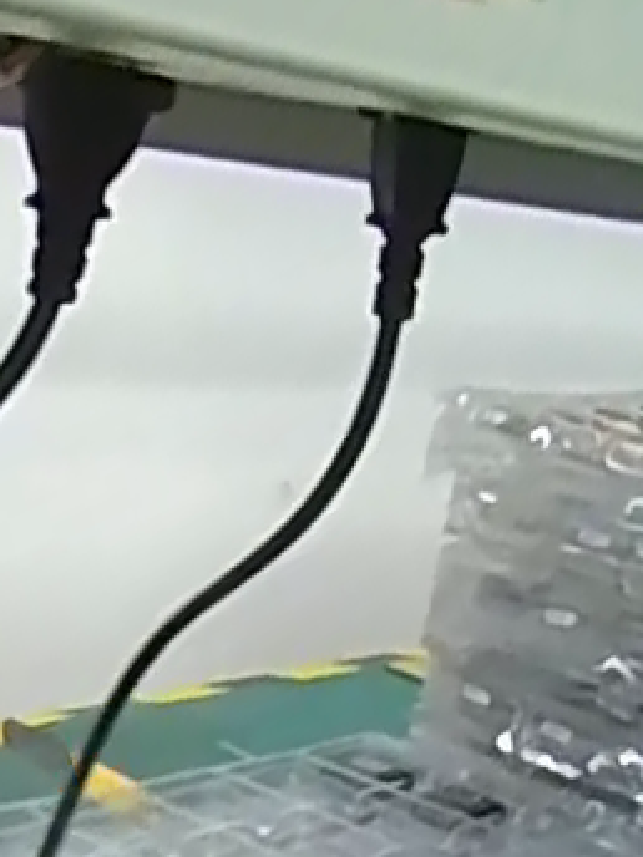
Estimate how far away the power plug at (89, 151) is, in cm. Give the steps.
Opposite edges: (148, 73), (36, 299)
True span ~ 5.4 cm
Span in pixels = sqrt((148 - 36)**2 + (299 - 73)**2) = 252 px
Focal length ~ 1630 px
Distance from the camera = focal length * true span / span in pixels = 1630 * 5.4 / 252 = 34.9 cm
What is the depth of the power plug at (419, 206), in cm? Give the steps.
Opposite edges: (421, 120), (384, 323)
True span ~ 5.1 cm
Span in pixels = sqrt((421 - 384)**2 + (323 - 120)**2) = 206 px
Distance from the camera = focal length * true span / span in pixels = 1630 * 5.1 / 206 = 40.4 cm
